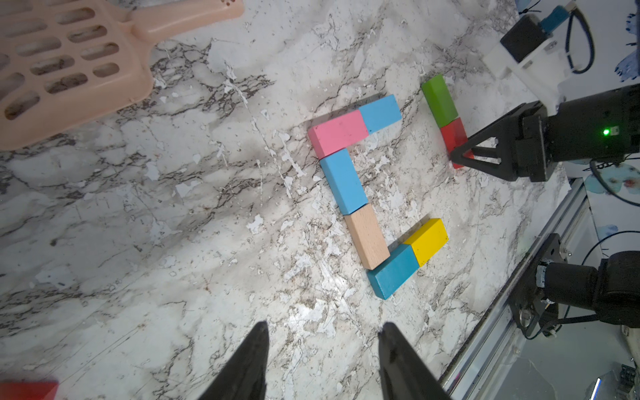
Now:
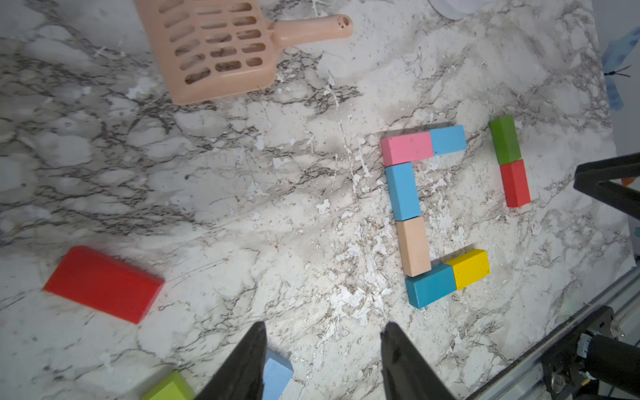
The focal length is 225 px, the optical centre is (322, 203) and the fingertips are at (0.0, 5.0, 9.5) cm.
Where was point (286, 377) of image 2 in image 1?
out of view
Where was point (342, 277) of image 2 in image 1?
[296, 295]
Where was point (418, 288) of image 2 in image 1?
[380, 279]
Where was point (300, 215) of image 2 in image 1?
[228, 242]
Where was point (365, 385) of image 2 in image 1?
[347, 395]
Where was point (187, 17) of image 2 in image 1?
out of view
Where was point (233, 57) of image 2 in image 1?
[71, 70]
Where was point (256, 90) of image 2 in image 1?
[129, 105]
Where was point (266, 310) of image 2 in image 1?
[212, 364]
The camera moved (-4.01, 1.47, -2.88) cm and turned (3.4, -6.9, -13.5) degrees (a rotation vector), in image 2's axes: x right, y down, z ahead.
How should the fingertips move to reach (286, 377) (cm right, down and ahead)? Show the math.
Match in image 1: out of view, so can't triangulate
Depth ~ 19.8 cm
Right of the camera ~ -3.2 cm
Down from the camera ~ 14.4 cm
From the fingertips = (right, down, depth) - fingertips = (-3.2, 14.4, 19.8) - (0.0, 5.0, 9.5) = (-3.2, 9.4, 10.3) cm
Would the fingertips close on that exact spot? no
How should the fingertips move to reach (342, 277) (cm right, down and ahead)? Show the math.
Match in image 1: (296, 295)
Lens distortion: small
Corrected for the turn = (296, 295) rotated by (-3.4, 6.9, 13.5) degrees = (300, 304)
Shift in x = 300 - 342 = -42 px
Pixels from centre = 300 - 322 = -22 px
Depth = (focal length * move right - pixels from centre * move ahead) / shift = (225 * (-4.01) - (-22) * (-2.88)) / (-42) = (-902.25 - 63.36) / (-42) = -965.61 / (-42) = 23.0 cm
Right of the camera ~ 2.0 cm
Down from the camera ~ 7.1 cm
From the fingertips = (right, down, depth) - fingertips = (2.0, 7.1, 23.0) - (0.0, 5.0, 9.5) = (2.0, 2.1, 13.5) cm
Would the fingertips close on that exact spot? no
